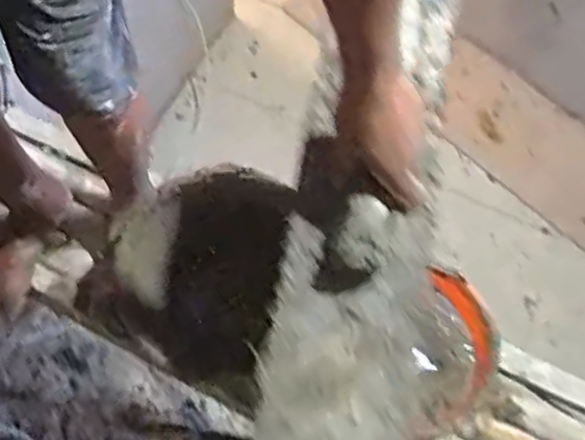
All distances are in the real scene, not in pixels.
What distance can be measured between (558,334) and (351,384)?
2151 millimetres

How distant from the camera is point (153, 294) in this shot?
1.018 m

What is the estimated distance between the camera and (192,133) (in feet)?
9.422

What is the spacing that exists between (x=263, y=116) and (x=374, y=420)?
2313 millimetres

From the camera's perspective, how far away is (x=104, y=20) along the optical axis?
660mm

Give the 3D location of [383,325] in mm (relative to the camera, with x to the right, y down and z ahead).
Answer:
(85, 97, 660)

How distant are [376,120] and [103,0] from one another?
299 millimetres

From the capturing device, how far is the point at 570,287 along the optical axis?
2.630m

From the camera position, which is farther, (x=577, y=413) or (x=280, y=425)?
(x=577, y=413)

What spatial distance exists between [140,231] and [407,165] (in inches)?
18.96

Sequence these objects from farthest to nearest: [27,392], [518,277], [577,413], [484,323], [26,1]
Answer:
[518,277]
[27,392]
[577,413]
[484,323]
[26,1]

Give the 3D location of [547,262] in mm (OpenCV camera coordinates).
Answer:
(971, 153, 2691)

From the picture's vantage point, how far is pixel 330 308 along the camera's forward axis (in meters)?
0.666

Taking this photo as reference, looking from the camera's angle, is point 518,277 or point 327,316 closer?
point 327,316

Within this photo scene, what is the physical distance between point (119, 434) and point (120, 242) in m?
1.522

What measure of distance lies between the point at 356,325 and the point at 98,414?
1.856 metres

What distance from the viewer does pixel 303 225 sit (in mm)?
673

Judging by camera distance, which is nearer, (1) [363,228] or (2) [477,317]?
(1) [363,228]

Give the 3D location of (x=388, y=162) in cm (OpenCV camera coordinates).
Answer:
(8.5, -5.2, 60.5)

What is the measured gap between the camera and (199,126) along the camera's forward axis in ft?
9.409

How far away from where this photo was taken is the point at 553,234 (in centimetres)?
278.3

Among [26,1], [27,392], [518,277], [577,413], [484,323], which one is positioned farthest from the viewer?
[518,277]

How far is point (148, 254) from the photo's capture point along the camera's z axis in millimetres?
987
